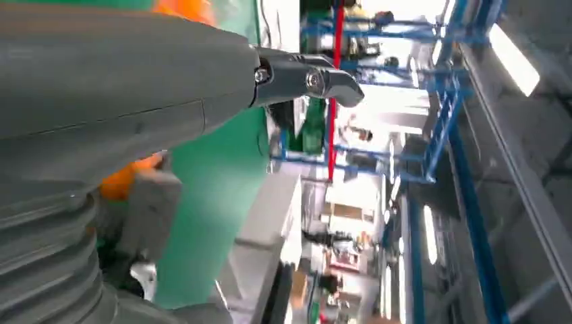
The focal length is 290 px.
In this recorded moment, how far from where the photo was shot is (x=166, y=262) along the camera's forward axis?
1.913 feet
